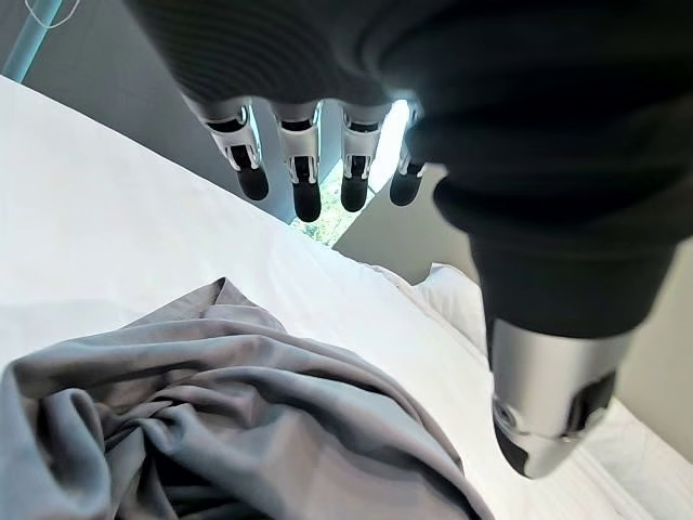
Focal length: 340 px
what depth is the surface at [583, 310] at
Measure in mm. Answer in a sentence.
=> Seen from the camera, the surface at [583, 310] lies at a depth of 65 millimetres.
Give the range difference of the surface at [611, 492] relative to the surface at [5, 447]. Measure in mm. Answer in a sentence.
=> The surface at [611, 492] sits deeper in the scene than the surface at [5, 447], by 739 millimetres.
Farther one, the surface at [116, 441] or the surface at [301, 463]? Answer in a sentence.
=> Of the surface at [116, 441] and the surface at [301, 463], the one farther from the camera is the surface at [301, 463].
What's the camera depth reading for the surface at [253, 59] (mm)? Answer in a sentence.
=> Seen from the camera, the surface at [253, 59] lies at a depth of 70 millimetres.
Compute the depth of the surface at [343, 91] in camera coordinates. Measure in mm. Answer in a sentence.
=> Measured from the camera, the surface at [343, 91] is 77 millimetres away.
